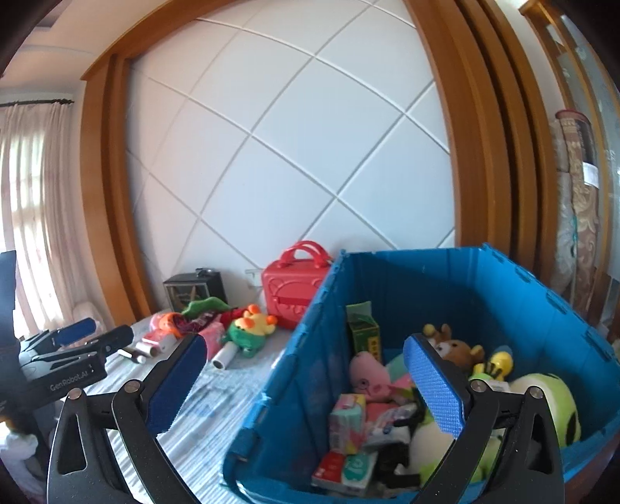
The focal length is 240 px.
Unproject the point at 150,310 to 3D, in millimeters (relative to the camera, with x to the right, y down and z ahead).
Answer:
(-851, 255, 1098)

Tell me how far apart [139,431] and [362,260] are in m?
0.603

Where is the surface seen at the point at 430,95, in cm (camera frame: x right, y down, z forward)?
(47.4, -63.8, 64.1)

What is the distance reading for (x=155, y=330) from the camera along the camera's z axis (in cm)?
80.3

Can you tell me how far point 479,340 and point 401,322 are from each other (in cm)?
22.7

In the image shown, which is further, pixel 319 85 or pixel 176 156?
pixel 176 156

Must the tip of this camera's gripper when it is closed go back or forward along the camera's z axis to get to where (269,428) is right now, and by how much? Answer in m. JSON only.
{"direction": "forward", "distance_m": 0.032}

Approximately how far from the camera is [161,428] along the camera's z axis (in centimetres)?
5.9

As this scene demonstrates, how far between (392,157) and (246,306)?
876 millimetres

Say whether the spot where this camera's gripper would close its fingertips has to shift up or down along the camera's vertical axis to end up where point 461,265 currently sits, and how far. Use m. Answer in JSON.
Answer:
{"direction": "up", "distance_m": 0.034}

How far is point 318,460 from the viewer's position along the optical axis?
0.241 meters

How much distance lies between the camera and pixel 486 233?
25.84 inches

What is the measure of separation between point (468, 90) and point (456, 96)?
69 millimetres

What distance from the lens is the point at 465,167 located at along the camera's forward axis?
0.611 m

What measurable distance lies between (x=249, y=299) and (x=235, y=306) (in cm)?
9.0

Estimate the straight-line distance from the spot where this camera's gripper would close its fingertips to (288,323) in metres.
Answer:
0.708

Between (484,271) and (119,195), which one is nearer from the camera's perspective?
(484,271)

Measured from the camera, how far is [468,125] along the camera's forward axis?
559 millimetres

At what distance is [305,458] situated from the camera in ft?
0.680

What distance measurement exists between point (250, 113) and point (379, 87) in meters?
0.516

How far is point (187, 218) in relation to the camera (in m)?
0.998

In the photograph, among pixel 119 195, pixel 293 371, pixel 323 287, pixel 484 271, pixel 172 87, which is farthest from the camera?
pixel 119 195

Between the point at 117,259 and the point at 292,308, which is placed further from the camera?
the point at 117,259

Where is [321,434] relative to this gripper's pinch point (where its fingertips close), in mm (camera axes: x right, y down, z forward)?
(20, 187, 128)

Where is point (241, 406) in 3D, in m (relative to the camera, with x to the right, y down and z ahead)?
(-0.157, 0.355, 0.506)

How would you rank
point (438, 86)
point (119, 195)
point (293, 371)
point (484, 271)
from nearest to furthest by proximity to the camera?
point (293, 371) < point (484, 271) < point (438, 86) < point (119, 195)

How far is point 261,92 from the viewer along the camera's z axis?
0.766m
